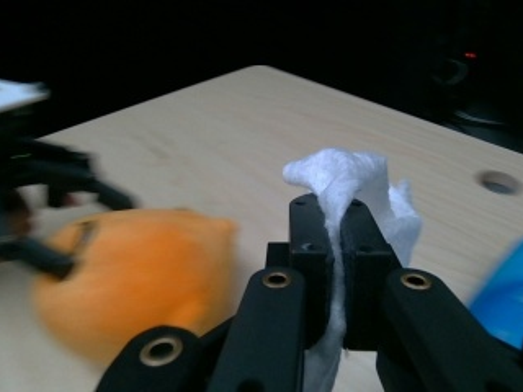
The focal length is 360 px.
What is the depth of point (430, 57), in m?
1.632
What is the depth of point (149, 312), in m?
0.223
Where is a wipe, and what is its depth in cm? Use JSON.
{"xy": [344, 175], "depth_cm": 10.6}
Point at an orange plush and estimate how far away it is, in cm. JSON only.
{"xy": [151, 278], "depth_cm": 22.8}
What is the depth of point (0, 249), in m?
0.227
